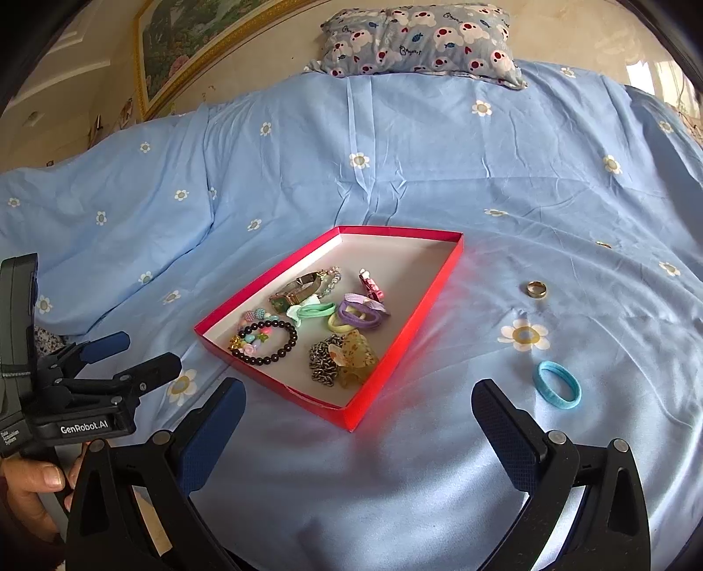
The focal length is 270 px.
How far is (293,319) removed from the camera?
26.7 centimetres

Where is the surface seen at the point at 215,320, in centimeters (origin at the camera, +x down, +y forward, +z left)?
(2.3, 28.2, 16.4)

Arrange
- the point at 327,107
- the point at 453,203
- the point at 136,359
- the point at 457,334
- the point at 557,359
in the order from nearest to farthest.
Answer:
the point at 557,359 < the point at 457,334 < the point at 136,359 < the point at 453,203 < the point at 327,107

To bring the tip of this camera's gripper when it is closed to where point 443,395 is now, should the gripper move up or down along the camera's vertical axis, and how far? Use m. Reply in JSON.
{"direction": "down", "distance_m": 0.025}

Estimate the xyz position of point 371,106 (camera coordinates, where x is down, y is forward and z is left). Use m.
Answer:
(-0.479, 0.537, -0.035)

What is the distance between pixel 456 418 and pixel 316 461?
88 millimetres

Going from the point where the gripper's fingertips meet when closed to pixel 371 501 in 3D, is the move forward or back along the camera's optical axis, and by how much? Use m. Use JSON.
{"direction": "back", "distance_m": 0.023}

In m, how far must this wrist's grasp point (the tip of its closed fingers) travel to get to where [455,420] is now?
0.069

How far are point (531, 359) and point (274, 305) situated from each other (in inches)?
10.26

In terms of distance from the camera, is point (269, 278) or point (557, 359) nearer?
point (557, 359)

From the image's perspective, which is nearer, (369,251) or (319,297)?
(319,297)

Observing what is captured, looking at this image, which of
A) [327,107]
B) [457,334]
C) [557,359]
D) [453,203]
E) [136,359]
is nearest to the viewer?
[557,359]

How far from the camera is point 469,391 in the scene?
0.160 metres

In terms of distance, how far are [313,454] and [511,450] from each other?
119mm

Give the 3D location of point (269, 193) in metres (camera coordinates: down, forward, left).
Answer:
(-0.298, 0.680, 0.244)

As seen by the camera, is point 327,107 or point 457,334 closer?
point 457,334

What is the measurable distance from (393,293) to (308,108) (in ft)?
1.929

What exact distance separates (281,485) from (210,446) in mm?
81

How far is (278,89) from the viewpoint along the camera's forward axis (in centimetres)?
60.2

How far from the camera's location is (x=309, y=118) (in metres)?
0.573

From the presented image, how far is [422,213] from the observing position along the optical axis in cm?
47.5

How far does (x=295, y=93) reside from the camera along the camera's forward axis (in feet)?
1.874

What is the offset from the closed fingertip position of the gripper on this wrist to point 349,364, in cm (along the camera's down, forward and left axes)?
(0.9, 5.8, 0.6)

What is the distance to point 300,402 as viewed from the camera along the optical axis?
174 millimetres

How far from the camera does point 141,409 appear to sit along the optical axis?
20.6 centimetres

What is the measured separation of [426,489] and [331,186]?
62.2 cm

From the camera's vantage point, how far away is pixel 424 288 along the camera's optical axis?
0.939 feet
